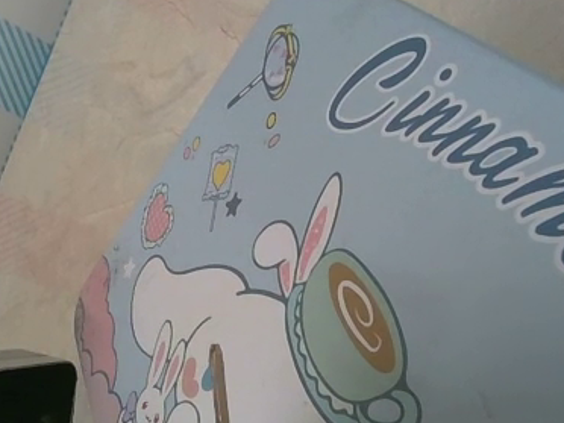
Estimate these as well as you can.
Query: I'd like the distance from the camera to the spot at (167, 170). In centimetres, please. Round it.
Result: ~17 cm
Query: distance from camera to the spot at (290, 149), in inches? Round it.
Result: ~5 in
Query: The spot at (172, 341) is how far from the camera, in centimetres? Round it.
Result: ~14 cm
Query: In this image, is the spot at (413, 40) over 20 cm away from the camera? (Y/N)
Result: N
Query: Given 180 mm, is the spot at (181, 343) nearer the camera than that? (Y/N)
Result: Y
